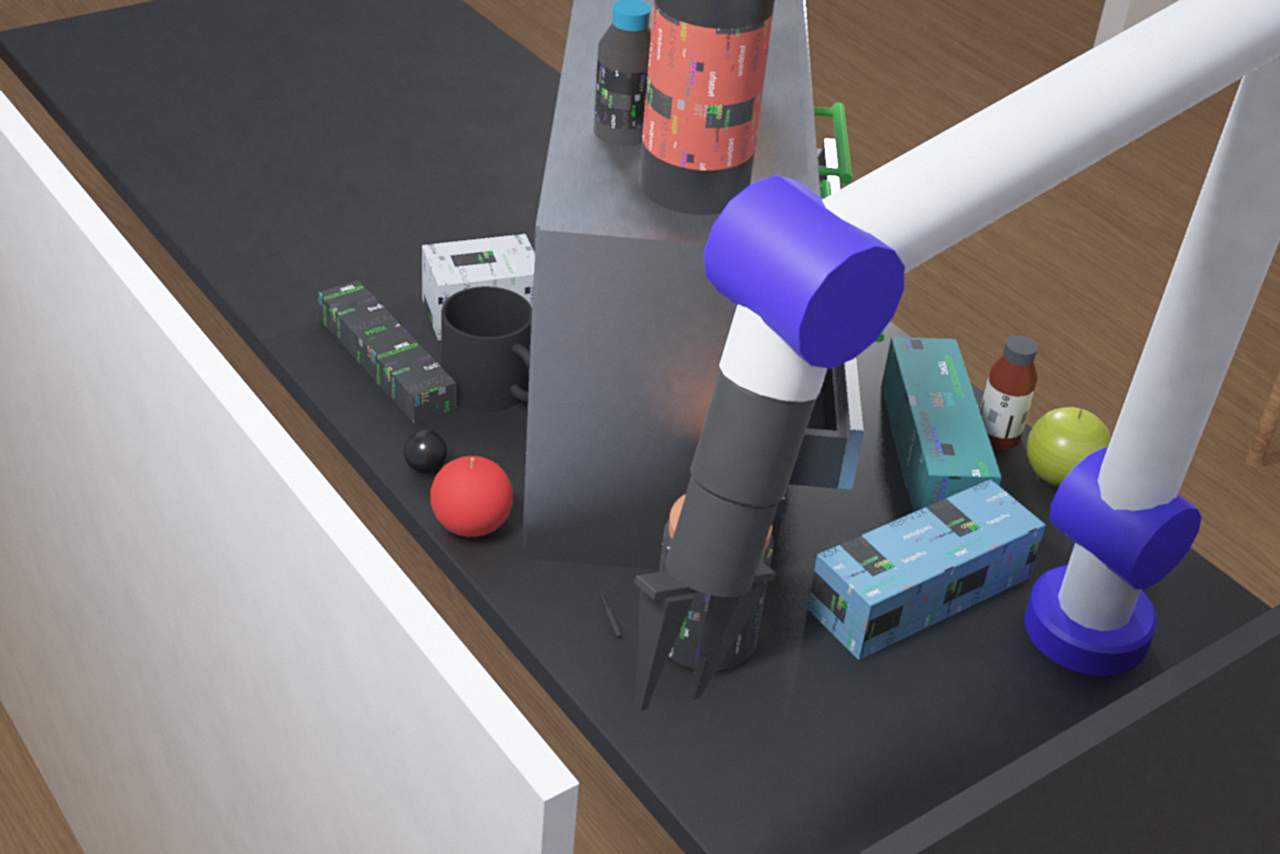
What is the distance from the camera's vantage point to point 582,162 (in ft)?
4.44

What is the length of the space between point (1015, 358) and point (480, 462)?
0.52 metres

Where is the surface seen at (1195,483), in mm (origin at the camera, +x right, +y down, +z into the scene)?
(929, 94, 2827)

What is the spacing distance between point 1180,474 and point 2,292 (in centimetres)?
98.6

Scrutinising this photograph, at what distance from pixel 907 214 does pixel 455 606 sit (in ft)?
5.25

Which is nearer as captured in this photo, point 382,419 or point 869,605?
point 869,605

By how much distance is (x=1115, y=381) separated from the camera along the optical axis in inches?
119.58

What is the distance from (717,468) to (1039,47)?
3.35 meters

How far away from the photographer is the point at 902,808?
1296mm

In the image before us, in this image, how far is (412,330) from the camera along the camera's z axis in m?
1.73

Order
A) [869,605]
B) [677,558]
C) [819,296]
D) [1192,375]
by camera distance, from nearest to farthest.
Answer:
1. [819,296]
2. [677,558]
3. [1192,375]
4. [869,605]

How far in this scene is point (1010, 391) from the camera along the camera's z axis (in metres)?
1.61

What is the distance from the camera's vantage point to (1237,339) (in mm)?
1249

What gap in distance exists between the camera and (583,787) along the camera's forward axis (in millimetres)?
2232

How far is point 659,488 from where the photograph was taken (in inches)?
56.08

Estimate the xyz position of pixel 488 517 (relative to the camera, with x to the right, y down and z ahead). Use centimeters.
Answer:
(-13.1, 7.8, 146.3)

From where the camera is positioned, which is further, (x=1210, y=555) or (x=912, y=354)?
(x=1210, y=555)
